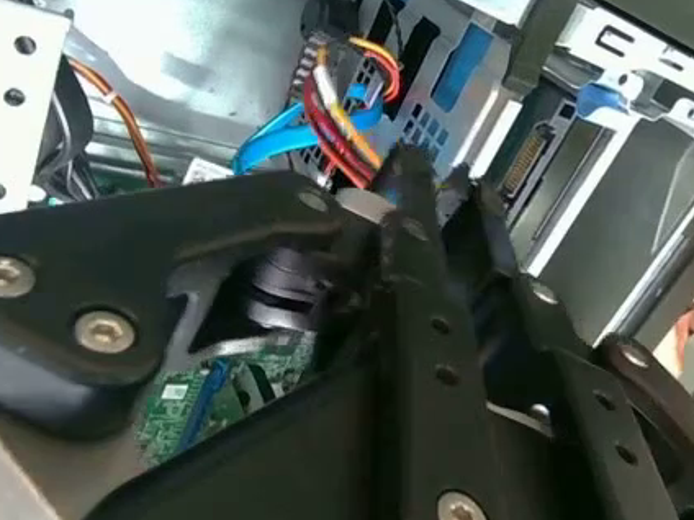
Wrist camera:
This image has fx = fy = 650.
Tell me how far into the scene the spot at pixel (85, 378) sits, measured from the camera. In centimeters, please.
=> About 6.5 centimeters.
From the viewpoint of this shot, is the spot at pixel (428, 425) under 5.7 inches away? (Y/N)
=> Y
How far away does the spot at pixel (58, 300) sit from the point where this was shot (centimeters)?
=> 7.1 centimeters, roughly.
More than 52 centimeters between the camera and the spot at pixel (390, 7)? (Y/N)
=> N
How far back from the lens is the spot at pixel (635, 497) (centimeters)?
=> It's about 7.5 centimeters away.
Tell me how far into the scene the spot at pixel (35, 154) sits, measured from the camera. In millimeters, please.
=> Maybe 128 millimeters.
